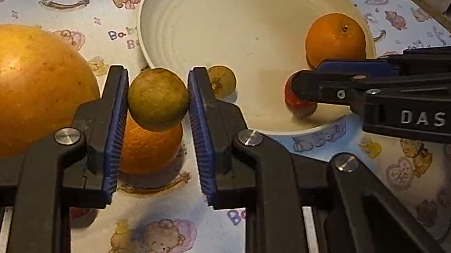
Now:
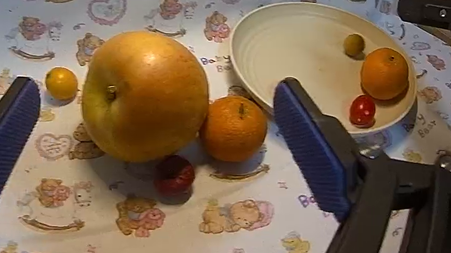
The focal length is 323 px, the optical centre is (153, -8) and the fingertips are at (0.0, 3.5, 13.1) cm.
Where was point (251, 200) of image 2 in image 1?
[168, 219]
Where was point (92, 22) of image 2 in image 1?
out of view
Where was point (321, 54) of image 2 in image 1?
[256, 20]
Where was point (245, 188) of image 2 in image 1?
[161, 204]
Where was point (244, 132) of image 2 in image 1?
[153, 134]
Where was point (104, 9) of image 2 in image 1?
out of view
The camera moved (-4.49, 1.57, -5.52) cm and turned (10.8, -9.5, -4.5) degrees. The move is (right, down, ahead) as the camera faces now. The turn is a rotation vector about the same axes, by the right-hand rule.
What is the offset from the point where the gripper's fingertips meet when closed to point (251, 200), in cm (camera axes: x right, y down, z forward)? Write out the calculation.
Match in image 1: (168, 219)
Lens distortion: large, but it mostly cancels out here
With the camera's turn undone = (168, 219) rotated by (-10.8, 9.5, 4.5) degrees = (206, 334)
Disparity in y = 334 - 200 = 134 px
Pixels from centre = 334 - (-8) = 342 px
Depth = (focal length * move down - pixels from centre * move ahead) / disparity = (323 * 1.57 - 342 * (-5.52)) / 134 = (507.11 - (-1887.84)) / 134 = 2394.95 / 134 = 17.9 cm
Right of the camera: about 6.6 cm
Down from the camera: about 14.1 cm
From the fingertips = (right, down, depth) - fingertips = (6.6, 14.1, 17.9) - (0.0, 3.5, 13.1) = (6.6, 10.6, 4.8) cm
If I closed now, would that point be between the fingertips? no
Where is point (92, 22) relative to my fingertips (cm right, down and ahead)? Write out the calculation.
Match in image 1: out of view, so can't triangulate
Estimated depth: about 29.3 cm
Right of the camera = (x - centre x) * depth / focal length = (92 - 153) * 29.3 / 323 = -5.5 cm
Down from the camera = (y - centre y) * depth / focal length = (22 - (-8)) * 29.3 / 323 = 2.7 cm
From the fingertips = (right, down, depth) - fingertips = (-5.5, 2.7, 29.3) - (0.0, 3.5, 13.1) = (-5.5, -0.8, 16.2) cm
If I closed now, would that point be between the fingertips? no
